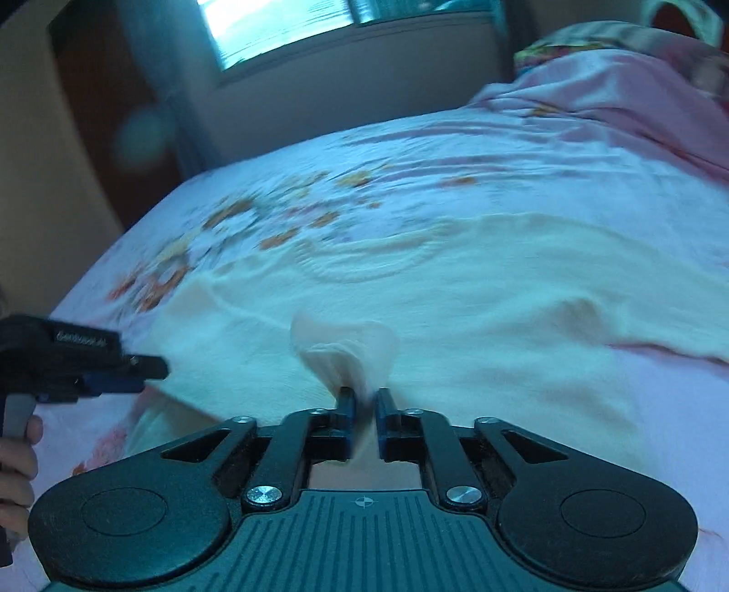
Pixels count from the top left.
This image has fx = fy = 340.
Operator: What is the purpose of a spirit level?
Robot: A spirit level is used to check whether a surface is perfectly horizontal or vertical.
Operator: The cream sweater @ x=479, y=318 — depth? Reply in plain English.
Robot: The image puts the cream sweater @ x=479, y=318 at a depth of 10 inches.
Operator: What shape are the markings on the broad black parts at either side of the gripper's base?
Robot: The markings are circular.
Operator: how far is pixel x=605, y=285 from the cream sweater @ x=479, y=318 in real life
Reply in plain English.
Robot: The distance of the cream sweater @ x=479, y=318 from pixel x=605, y=285 is about 5 inches.
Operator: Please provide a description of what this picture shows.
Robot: A pale long-sleeved garment is spread on a bed with a floral sheet, while a black gripper pinches part of its fabric and another dark device held by a hand appears at the left.
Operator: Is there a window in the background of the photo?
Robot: Yes, there is.
